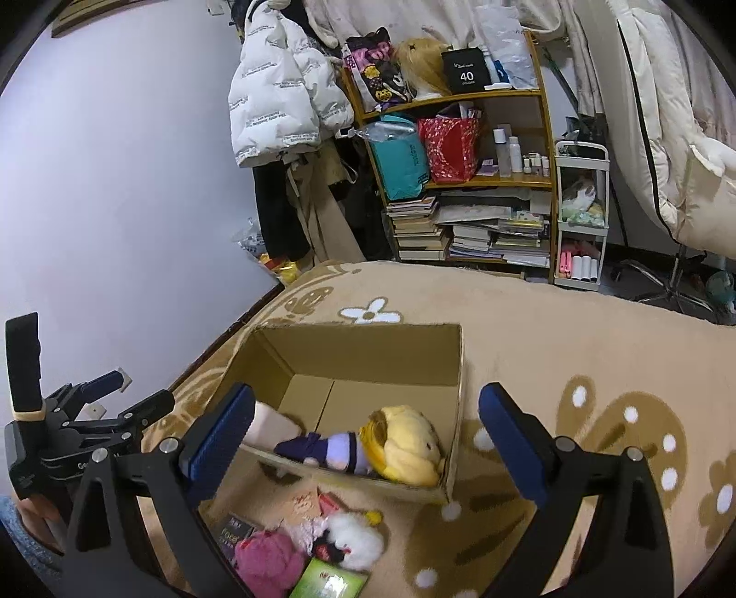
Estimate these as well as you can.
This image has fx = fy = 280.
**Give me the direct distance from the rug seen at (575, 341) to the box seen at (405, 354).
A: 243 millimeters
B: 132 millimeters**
A: 243 millimeters

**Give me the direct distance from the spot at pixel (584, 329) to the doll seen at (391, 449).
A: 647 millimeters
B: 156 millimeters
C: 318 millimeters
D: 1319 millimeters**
C: 318 millimeters

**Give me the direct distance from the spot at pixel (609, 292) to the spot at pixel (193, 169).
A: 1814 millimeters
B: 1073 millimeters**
A: 1814 millimeters

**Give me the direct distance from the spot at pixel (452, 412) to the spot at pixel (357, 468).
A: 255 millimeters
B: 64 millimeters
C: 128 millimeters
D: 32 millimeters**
C: 128 millimeters

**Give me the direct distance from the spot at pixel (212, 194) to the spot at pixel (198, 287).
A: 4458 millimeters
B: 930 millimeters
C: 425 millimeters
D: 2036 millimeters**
C: 425 millimeters

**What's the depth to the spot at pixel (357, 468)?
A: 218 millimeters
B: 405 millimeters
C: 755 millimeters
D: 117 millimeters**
A: 218 millimeters

